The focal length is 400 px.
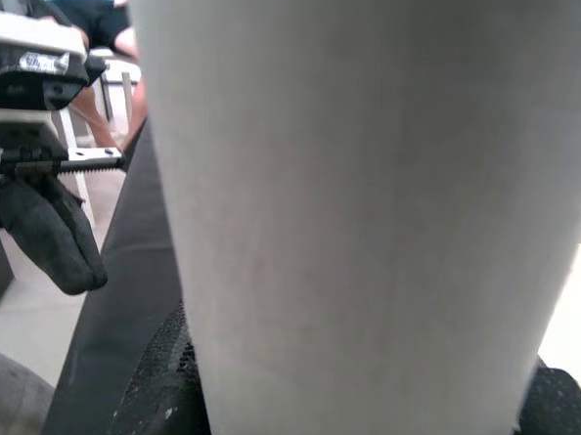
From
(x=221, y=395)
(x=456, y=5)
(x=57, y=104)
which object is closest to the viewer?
(x=456, y=5)

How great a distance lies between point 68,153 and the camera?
24.6 cm

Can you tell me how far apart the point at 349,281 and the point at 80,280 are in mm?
194

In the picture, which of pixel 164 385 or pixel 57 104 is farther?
pixel 57 104

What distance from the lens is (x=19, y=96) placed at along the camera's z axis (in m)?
0.203

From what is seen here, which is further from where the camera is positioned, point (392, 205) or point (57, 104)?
point (57, 104)

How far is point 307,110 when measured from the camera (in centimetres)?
4.2

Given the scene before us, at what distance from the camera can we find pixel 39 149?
0.720 feet

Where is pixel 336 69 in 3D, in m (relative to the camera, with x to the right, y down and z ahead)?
(0.005, -0.015, 0.040)

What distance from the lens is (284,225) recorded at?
0.158 feet

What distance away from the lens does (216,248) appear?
53 millimetres

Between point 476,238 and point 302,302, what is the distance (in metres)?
0.023

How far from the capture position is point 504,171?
4.4 cm

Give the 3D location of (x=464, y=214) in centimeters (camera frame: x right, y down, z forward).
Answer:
(2.0, 0.0, 4.5)

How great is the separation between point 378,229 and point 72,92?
0.743 ft

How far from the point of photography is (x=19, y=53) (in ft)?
0.624

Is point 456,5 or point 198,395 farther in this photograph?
point 198,395

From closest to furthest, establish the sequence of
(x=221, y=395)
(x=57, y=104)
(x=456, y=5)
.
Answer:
(x=456, y=5)
(x=221, y=395)
(x=57, y=104)

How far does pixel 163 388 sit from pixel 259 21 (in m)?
0.053

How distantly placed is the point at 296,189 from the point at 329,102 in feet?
0.034

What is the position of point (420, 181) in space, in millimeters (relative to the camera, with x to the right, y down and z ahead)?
(14, -4, 44)

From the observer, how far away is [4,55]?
18.6cm

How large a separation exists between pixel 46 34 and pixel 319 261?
22.2 centimetres
